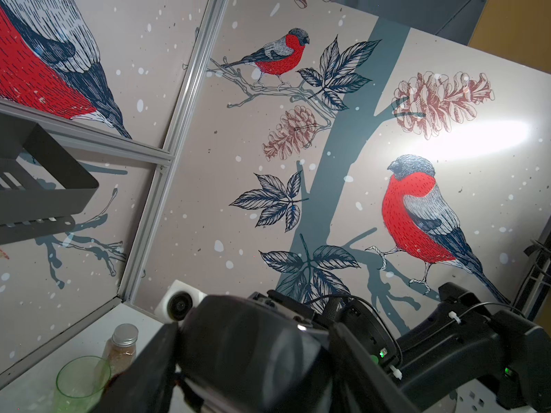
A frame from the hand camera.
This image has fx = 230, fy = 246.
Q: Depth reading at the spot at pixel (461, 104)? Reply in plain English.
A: Somewhere near 63.9 centimeters.
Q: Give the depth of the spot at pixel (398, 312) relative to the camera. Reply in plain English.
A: Depth: 69.9 centimeters.
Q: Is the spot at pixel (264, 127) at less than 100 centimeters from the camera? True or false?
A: True
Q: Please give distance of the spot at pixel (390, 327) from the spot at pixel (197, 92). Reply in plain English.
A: About 84.3 centimeters, straight-line.
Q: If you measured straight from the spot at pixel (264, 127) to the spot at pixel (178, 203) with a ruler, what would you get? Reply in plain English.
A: Just about 33.7 centimeters.
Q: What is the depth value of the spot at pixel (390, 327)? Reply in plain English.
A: 70.5 centimeters or so.
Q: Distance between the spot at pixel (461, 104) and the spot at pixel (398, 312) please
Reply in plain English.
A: Close to 54.6 centimeters.
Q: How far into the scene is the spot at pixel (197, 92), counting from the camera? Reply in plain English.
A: Maybe 65.0 centimeters.
